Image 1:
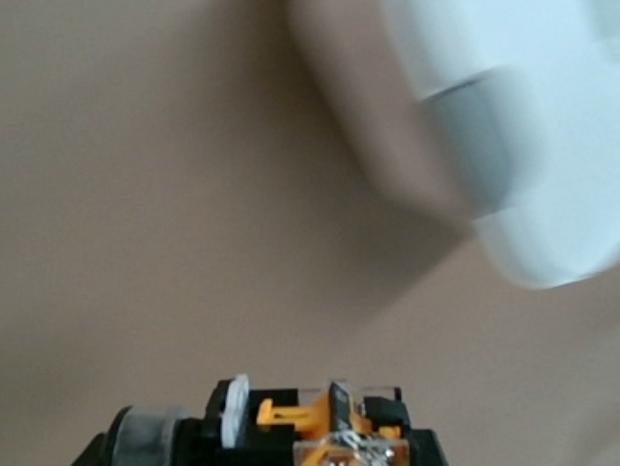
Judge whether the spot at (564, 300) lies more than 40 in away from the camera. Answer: no
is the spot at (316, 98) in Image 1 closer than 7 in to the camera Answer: no
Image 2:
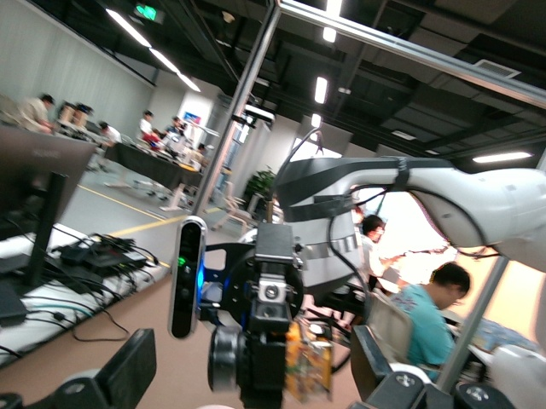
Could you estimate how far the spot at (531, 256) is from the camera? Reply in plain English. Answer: The spot at (531, 256) appears at a camera distance of 20.6 in.
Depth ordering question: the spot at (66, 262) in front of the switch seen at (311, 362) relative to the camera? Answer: no
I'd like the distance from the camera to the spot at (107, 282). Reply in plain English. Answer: The camera sees the spot at (107, 282) at a depth of 44.3 in.
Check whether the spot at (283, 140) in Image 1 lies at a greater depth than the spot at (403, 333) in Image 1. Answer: no
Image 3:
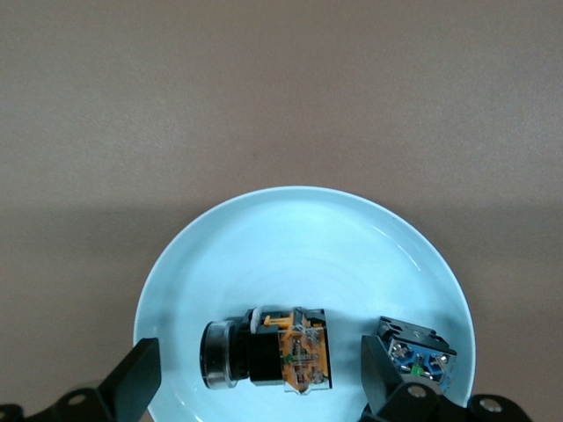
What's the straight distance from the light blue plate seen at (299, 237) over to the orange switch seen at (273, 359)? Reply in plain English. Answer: The Euclidean distance from the light blue plate seen at (299, 237) to the orange switch seen at (273, 359) measures 2.6 in.
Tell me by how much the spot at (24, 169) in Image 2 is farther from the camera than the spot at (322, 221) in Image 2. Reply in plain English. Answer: From the viewpoint, the spot at (24, 169) in Image 2 is farther than the spot at (322, 221) in Image 2 by approximately 15.2 in.
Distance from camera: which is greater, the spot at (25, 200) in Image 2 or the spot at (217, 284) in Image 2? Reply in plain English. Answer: Of the spot at (25, 200) in Image 2 and the spot at (217, 284) in Image 2, the more distant from the viewpoint is the spot at (25, 200) in Image 2.
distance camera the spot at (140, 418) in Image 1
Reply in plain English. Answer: The spot at (140, 418) in Image 1 sits 5.7 in from the camera.
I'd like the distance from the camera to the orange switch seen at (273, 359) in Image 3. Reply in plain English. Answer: The camera is separated from the orange switch seen at (273, 359) in Image 3 by 6.7 in.
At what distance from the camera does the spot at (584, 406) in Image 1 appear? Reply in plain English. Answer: Relative to the camera, the spot at (584, 406) in Image 1 sits at a depth of 25.3 in.
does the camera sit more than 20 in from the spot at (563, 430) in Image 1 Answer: yes
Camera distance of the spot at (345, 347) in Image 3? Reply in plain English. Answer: The camera sees the spot at (345, 347) in Image 3 at a depth of 7.8 in.
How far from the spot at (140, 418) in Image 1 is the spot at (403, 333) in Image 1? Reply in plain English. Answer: The real-world distance between the spot at (403, 333) in Image 1 and the spot at (140, 418) in Image 1 is approximately 14.7 in.
